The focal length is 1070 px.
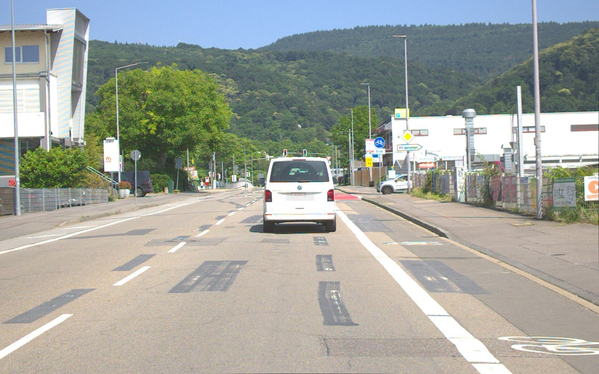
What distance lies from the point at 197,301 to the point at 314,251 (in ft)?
25.9

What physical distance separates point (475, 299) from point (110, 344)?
531cm

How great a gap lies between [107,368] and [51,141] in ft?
206

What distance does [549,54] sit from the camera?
92.7 feet

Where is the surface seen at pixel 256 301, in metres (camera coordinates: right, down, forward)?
(-0.49, 1.40, 12.71)

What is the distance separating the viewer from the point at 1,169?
69.6 metres

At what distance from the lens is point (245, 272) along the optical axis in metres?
16.4

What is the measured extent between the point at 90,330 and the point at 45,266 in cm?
809

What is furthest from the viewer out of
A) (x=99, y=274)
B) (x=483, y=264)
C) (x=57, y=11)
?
(x=57, y=11)

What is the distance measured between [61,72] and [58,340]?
63412 millimetres

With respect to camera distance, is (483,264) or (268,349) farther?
(483,264)

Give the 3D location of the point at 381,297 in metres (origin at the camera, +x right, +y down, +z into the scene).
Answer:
(1.03, 1.40, 13.14)

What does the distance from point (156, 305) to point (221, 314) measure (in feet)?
3.48

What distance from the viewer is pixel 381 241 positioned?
78.0 feet

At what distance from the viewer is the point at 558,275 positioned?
15.7 meters

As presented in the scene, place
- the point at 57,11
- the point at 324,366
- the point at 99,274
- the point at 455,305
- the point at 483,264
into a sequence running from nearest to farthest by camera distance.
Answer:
1. the point at 324,366
2. the point at 455,305
3. the point at 99,274
4. the point at 483,264
5. the point at 57,11

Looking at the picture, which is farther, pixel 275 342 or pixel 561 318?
pixel 561 318

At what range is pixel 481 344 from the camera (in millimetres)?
9566

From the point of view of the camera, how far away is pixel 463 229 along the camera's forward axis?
26.4m

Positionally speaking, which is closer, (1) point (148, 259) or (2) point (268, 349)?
(2) point (268, 349)

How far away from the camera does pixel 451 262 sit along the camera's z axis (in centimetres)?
1810

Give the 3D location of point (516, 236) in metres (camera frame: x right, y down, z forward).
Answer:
(4.81, 1.17, 23.48)

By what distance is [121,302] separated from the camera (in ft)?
41.8
